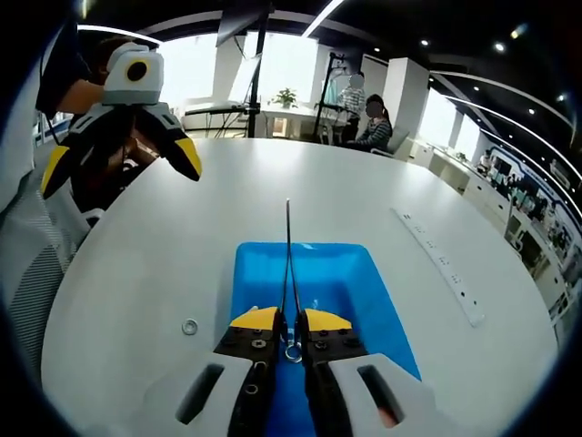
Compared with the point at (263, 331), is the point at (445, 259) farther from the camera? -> yes
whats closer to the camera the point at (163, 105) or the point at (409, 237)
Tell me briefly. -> Going with the point at (163, 105).
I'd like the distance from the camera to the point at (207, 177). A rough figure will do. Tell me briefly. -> Roughly 36 centimeters.
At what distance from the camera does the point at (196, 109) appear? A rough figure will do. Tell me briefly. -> About 59 centimeters from the camera.
